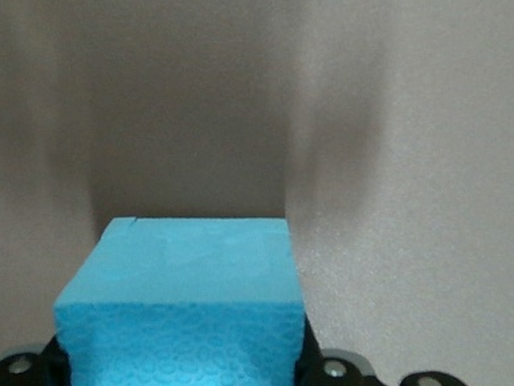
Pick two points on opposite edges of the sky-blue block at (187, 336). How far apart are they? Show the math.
True span ≈ 5.6 cm
Edge pixels: (58, 336), (301, 336)
Span in pixels = 301 - 58 = 243 px
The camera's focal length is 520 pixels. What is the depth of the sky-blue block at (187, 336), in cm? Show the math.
Depth = focal length * true span / span in pixels = 520 * 5.6 / 243 = 12.0 cm
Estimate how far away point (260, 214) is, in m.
0.177
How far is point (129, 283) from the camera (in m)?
0.125
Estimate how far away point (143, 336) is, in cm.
11.6
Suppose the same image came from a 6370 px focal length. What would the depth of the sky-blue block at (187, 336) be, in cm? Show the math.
Depth = focal length * true span / span in pixels = 6370 * 5.6 / 243 = 146.8 cm
